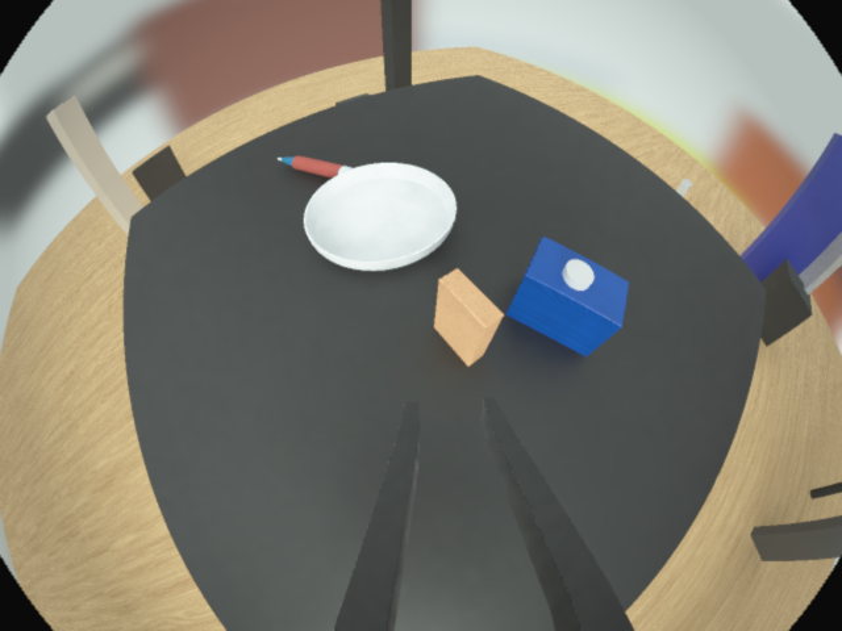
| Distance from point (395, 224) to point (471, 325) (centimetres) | 14 |
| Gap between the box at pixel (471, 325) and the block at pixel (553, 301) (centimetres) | 4 |
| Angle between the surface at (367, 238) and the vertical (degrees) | 90 |
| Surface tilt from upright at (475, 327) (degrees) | 1 |
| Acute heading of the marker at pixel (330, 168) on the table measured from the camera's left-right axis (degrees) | 28 |
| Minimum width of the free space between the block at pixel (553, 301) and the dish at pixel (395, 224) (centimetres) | 7 |
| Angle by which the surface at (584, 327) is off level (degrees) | 90 |
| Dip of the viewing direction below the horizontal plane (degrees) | 61 |
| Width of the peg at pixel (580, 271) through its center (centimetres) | 2 |
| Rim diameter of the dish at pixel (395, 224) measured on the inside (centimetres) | 13 |
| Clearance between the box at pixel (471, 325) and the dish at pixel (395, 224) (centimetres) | 5 |
